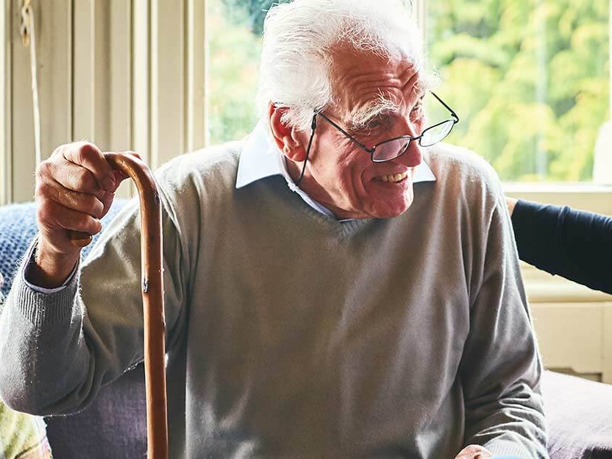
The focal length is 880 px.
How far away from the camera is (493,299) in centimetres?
148

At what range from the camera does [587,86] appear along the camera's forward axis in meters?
2.54

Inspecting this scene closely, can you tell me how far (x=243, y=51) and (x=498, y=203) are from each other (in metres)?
0.99

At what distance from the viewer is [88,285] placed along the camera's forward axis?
128 centimetres

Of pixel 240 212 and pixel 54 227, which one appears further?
pixel 240 212

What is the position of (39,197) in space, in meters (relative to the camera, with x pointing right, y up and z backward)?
(-0.32, 0.04, -1.06)

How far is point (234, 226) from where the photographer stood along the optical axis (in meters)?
1.40

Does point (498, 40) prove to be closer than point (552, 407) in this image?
No

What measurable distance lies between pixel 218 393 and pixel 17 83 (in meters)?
1.08

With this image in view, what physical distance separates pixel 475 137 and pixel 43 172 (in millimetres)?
1637

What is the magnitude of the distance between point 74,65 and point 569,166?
1409mm

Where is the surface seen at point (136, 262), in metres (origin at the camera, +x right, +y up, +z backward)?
(-0.25, -0.05, -1.32)

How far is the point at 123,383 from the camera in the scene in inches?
67.3

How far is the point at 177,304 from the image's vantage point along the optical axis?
1.36 m

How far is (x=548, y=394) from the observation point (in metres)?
1.73

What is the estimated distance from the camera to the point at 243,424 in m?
1.38

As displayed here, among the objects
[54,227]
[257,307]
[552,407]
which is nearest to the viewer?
[54,227]

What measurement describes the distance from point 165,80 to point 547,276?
1.15m

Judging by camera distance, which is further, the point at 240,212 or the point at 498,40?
the point at 498,40

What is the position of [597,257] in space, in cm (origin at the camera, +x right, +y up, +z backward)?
(56, -5, -167)

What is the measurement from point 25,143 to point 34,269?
3.52ft

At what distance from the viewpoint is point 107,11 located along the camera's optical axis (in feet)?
7.02

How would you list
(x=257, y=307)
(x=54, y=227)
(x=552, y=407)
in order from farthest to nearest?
1. (x=552, y=407)
2. (x=257, y=307)
3. (x=54, y=227)
